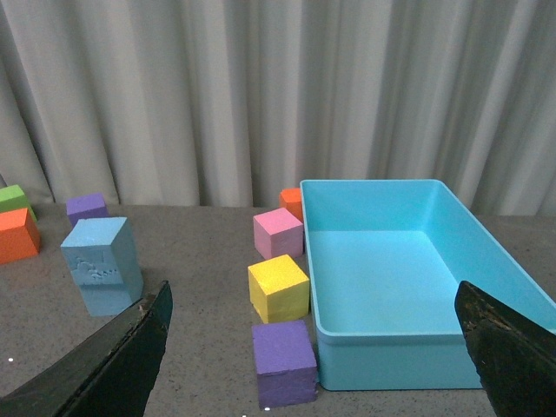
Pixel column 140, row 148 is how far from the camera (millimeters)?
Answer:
663
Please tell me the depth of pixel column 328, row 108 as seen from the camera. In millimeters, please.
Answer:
675
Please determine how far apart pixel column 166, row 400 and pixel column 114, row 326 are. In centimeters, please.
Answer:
34.1
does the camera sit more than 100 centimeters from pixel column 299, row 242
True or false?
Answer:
false
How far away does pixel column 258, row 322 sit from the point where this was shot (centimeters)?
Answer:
45.0
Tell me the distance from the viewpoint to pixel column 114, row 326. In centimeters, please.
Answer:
7.7
